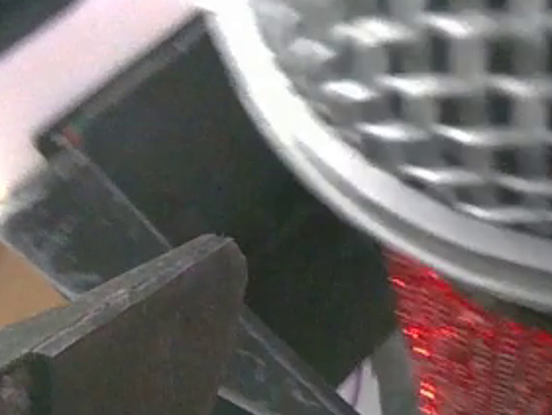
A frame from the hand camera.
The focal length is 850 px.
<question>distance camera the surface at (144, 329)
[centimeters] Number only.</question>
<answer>12.2</answer>
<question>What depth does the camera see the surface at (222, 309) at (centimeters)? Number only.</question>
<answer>15.0</answer>
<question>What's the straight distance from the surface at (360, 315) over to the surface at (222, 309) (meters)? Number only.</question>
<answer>0.094</answer>
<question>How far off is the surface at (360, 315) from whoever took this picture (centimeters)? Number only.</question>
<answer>23.8</answer>
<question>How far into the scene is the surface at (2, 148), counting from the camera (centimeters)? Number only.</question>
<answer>19.5</answer>
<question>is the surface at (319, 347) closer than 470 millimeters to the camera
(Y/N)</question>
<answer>Y</answer>
